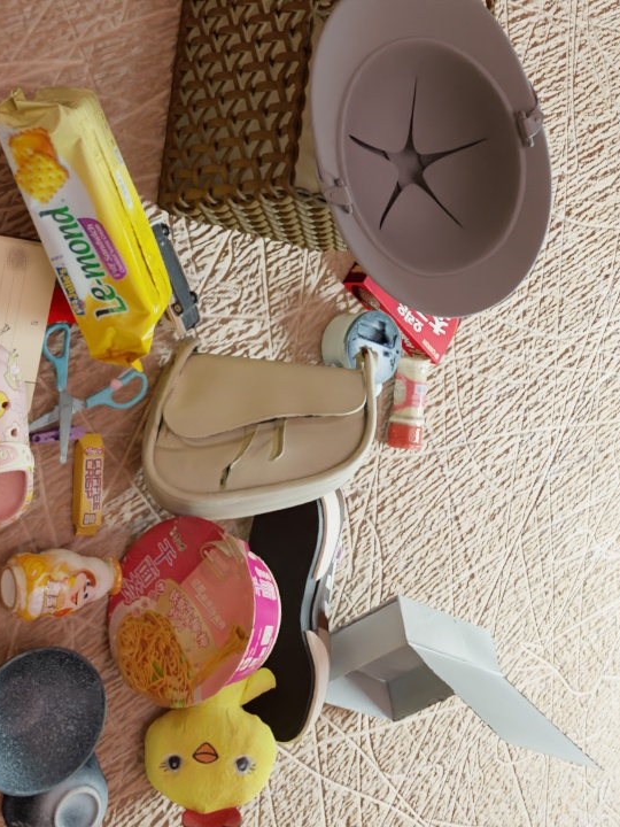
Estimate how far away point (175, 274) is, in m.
1.008
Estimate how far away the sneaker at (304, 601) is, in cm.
114.2
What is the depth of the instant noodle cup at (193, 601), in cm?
102.0
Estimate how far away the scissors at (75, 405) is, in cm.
97.8
